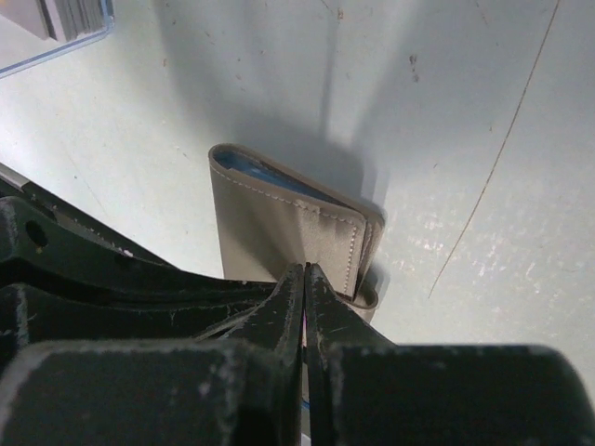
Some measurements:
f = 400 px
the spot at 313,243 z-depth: 16 cm.
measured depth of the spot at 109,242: 34 cm.
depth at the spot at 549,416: 3 cm.
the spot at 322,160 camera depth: 15 cm.
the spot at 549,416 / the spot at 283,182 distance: 14 cm.
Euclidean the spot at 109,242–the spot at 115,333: 25 cm.
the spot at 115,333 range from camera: 11 cm.
